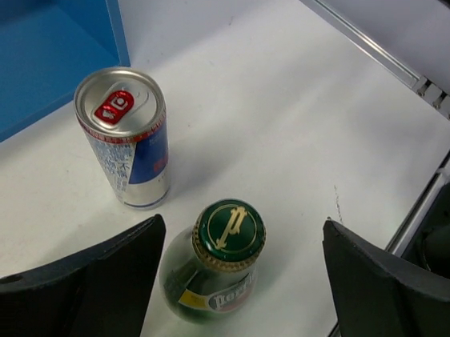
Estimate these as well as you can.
The physical width of the lower-tier can comes out to 5.3cm.
Measured from the camera, the lower-tier can is 18.8cm away.
